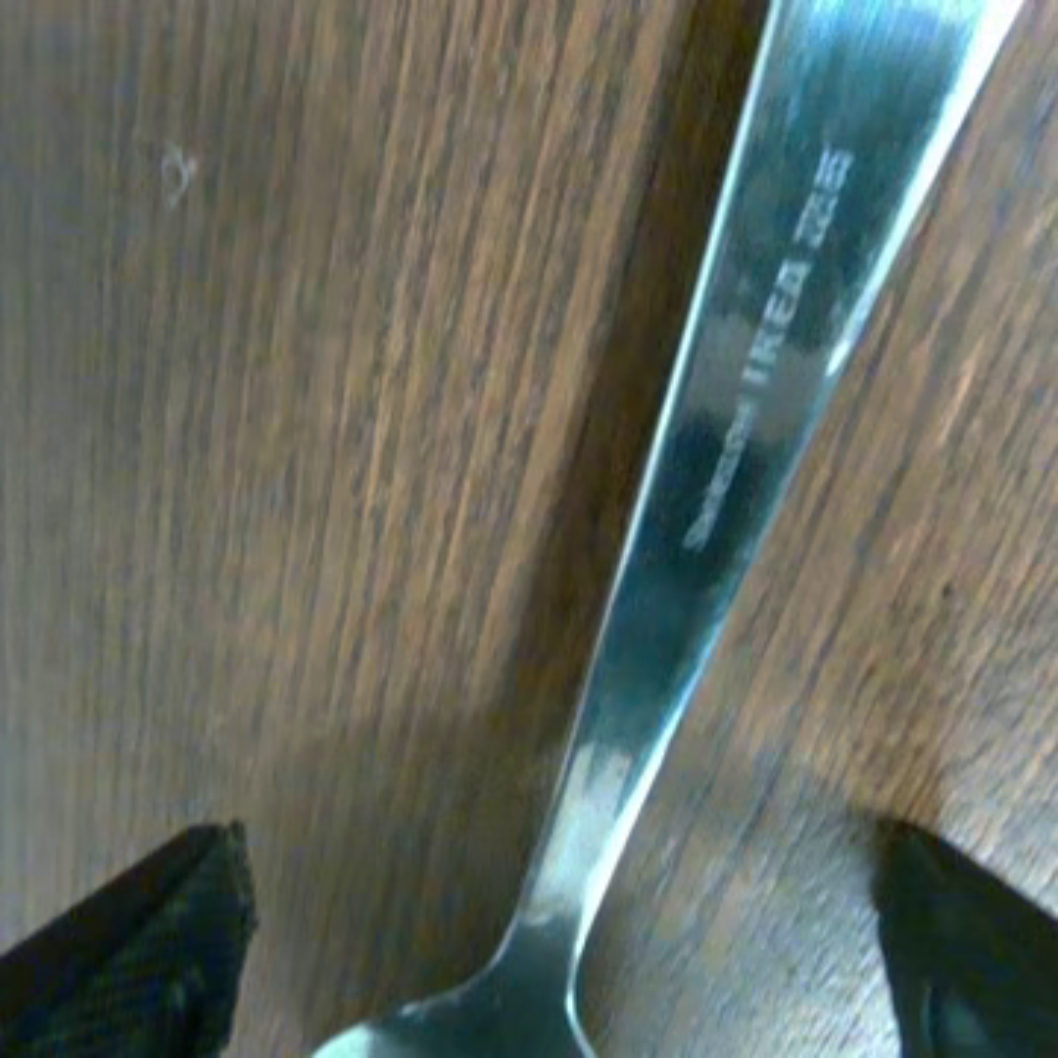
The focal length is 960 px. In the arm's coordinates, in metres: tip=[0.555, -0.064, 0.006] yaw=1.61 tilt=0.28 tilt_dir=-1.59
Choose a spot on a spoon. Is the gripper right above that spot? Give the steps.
Spoon: at (868, 69)
Where the gripper would land: (559, 860)
Gap right in the picture ≈ 0.021 m
Gap up in the picture ≈ 0.073 m
Picture right, in the arm's axes = (cos(yaw), sin(yaw)) = (cos(1.61), sin(1.61)) = (-0.039, 0.999)
Picture up, in the arm's axes = (-sin(yaw), cos(yaw)) = (-0.999, -0.039)
Move = gap right · picture right + gap up · picture up = 0.021 · (-0.039, 0.999) + 0.073 · (-0.999, -0.039) = (-0.074, 0.018) m
New position = tip + move = (0.555, -0.064) + (-0.074, 0.018) = (0.481, -0.046) m
Length of the move = √((-0.074)² + 0.018²) = 0.076 m
Lined up (within 0.02 m)? 0.076 ≥ 0.02, so no
